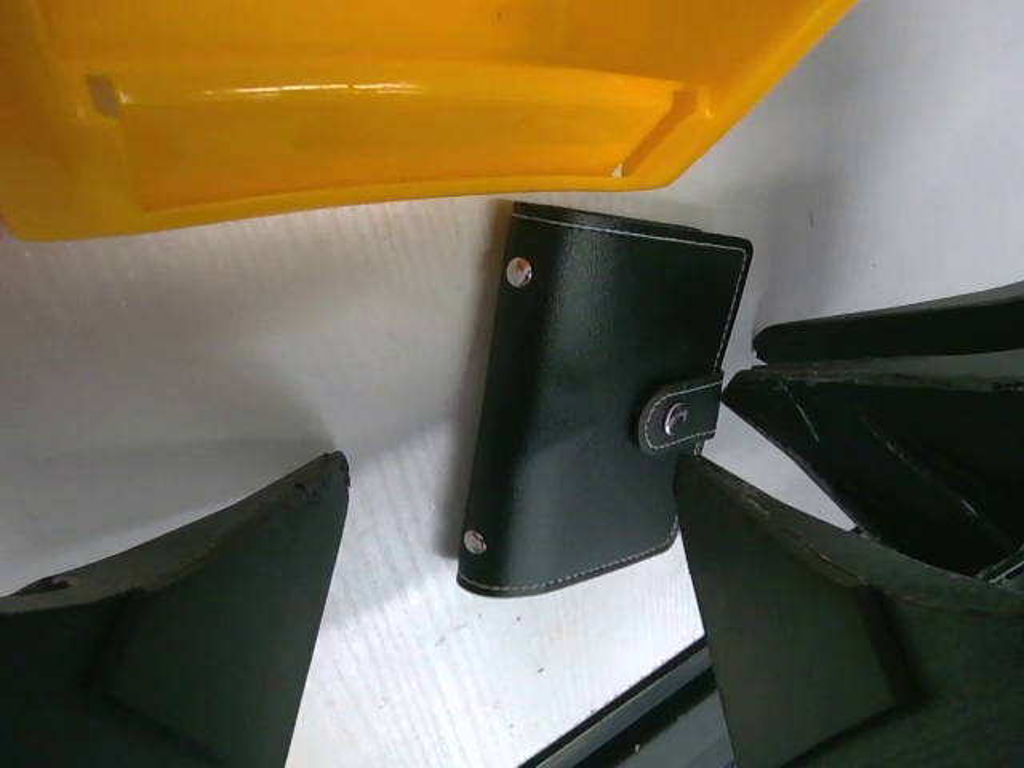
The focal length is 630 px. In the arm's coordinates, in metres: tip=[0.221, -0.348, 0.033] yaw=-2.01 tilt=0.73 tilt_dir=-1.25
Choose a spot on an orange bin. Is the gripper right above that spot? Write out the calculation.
Orange bin: pixel (154, 112)
Going straight down, the gripper lands at: (477, 441)
Offset right in the image ≈ -0.061 m
Offset up in the image ≈ 0.076 m
Image right, in the arm's axes = (cos(yaw), sin(yaw)) = (cos(-2.01), sin(-2.01)) = (-0.425, -0.905)
Image up, in the arm's axes = (-sin(yaw), cos(yaw)) = (0.905, -0.425)
Move = offset right × image right + offset up × image up = -0.061 × (-0.425, -0.905) + 0.076 × (0.905, -0.425) = (0.095, 0.023) m
New position = tip + move = (0.221, -0.348) + (0.095, 0.023) = (0.316, -0.325) m
Length of the move = √(0.095² + 0.023²) = 0.098 m
Lined up (within 0.02 m)? 0.098 ≥ 0.02, so no
